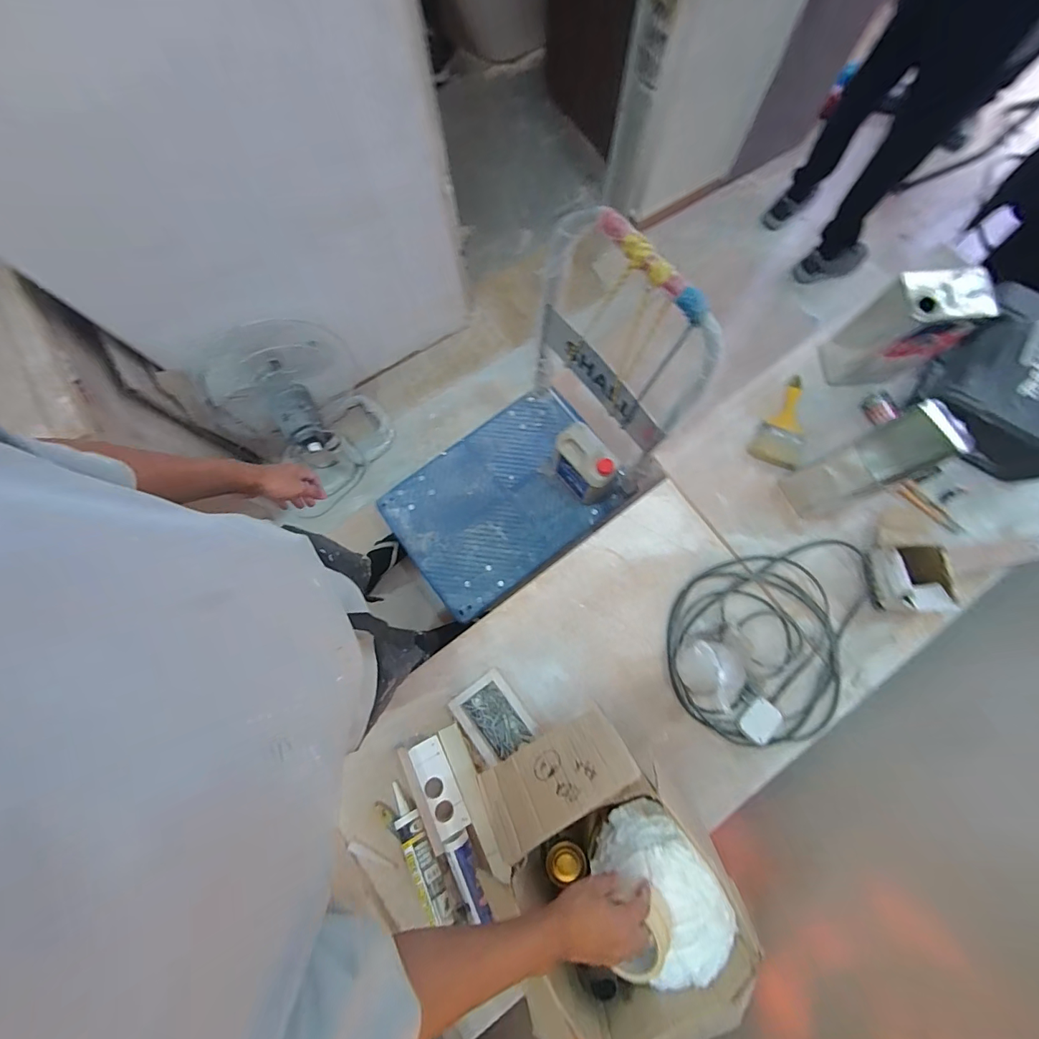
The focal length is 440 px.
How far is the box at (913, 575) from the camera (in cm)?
88.8
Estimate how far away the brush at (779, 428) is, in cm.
100.3
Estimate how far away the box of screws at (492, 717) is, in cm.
93.0
